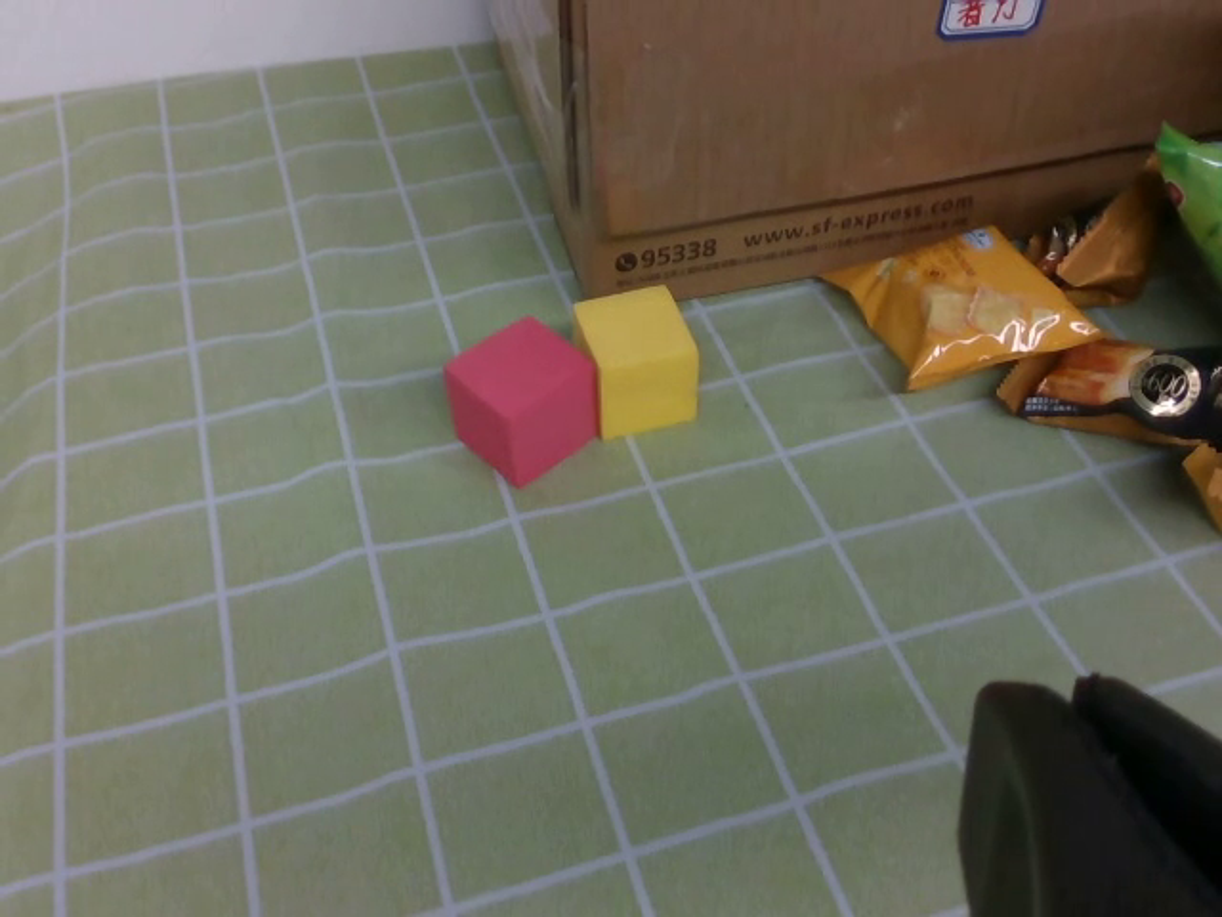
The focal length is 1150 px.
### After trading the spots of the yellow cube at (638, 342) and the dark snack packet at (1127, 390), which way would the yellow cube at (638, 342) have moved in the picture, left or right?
Right.

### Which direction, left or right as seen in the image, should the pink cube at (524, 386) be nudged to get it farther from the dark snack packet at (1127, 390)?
Left.

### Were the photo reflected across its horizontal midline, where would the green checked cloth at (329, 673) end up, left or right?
Left.

